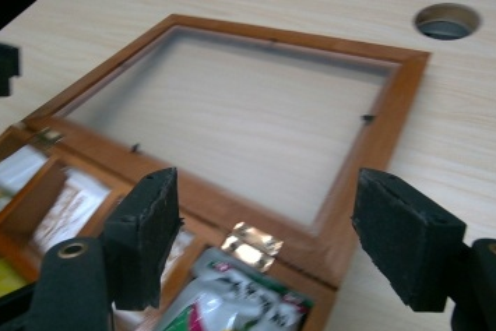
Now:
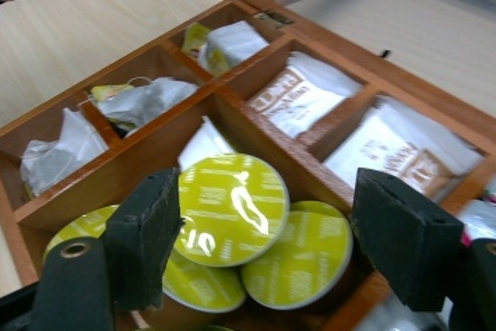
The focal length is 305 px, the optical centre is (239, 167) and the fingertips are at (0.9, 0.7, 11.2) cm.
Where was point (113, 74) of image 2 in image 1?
out of view
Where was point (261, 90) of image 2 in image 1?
[48, 211]
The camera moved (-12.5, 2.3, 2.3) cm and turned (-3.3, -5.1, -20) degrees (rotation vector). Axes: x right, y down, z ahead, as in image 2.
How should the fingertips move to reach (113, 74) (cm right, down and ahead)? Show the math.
In image 1: out of view, so can't triangulate
Estimated depth ~ 19.6 cm
Right of the camera = (x - centre x) * depth / focal length = (113 - 239) * 19.6 / 305 = -8.1 cm
Down from the camera = (y - centre y) * depth / focal length = (74 - 167) * 19.6 / 305 = -6.0 cm
Offset = (right, down, depth) - fingertips = (-8.1, -6.0, 19.6) - (0.9, 0.7, 11.2) = (-9.0, -6.7, 8.4) cm
Between the fingers? no
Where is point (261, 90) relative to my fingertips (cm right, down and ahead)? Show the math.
In image 1: (48, 211)
Lens distortion: small
Corrected for the turn = (48, 211) rotated by (3.3, 5.1, 20) degrees = (83, 132)
Shift in x = 83 - 261 = -178 px
Pixels from centre = 83 - 239 = -156 px
Depth = (focal length * move right - pixels from centre * move ahead) / shift = (305 * (-12.5) - (-156) * 2.3) / (-178) = (-3812.5 - (-358.8)) / (-178) = -3453.7 / (-178) = 19.4 cm
Right of the camera = (x - centre x) * depth / focal length = (261 - 239) * 19.4 / 305 = 1.4 cm
Down from the camera = (y - centre y) * depth / focal length = (90 - 167) * 19.4 / 305 = -4.9 cm
Offset = (right, down, depth) - fingertips = (1.4, -4.9, 19.4) - (0.9, 0.7, 11.2) = (0.5, -5.6, 8.2) cm
Between the fingers? no
